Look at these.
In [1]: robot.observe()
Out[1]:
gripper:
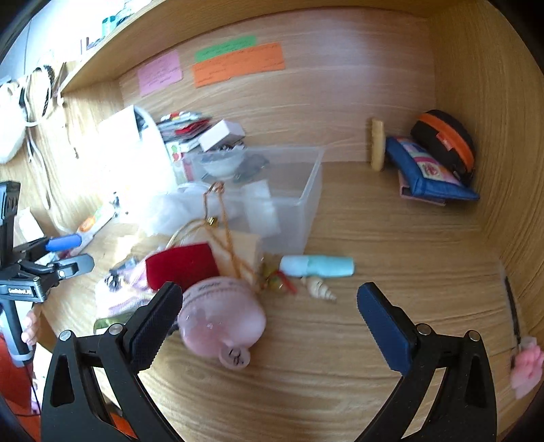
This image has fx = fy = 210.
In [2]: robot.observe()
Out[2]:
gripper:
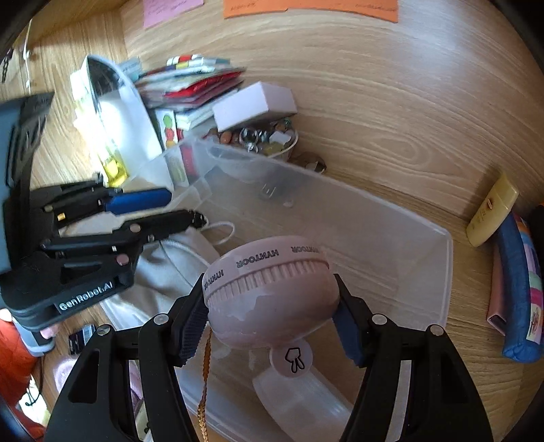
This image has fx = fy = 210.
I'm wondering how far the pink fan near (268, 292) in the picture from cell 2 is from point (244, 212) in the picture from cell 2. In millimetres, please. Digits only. 162
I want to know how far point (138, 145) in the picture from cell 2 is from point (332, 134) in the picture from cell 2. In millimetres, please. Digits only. 257
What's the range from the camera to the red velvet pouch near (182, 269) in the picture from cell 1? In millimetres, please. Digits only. 144
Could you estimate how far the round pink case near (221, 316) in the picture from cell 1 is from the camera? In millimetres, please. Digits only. 118
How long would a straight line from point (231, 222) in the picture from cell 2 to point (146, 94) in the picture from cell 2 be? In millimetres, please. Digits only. 182
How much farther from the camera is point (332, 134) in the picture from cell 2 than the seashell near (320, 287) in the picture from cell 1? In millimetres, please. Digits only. 67
